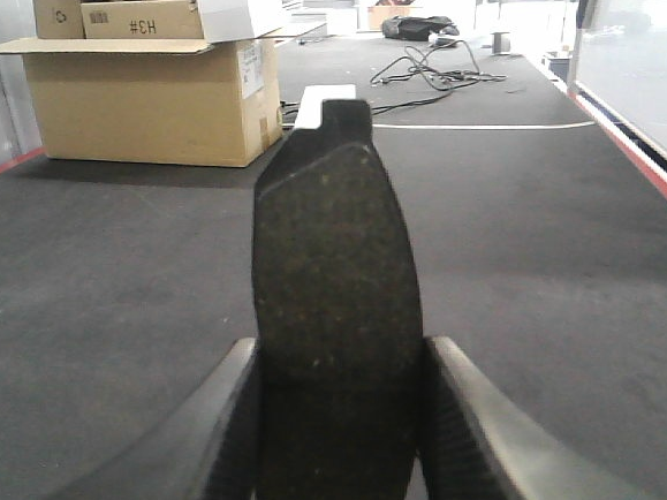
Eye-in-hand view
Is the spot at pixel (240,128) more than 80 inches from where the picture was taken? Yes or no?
No
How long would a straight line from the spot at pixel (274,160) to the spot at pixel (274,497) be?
2.8 inches
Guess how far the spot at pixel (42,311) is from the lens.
27.3 inches
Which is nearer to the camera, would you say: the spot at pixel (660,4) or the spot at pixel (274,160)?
The spot at pixel (274,160)
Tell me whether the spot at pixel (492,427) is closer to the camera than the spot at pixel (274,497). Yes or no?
Yes
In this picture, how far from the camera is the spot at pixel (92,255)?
32.6 inches
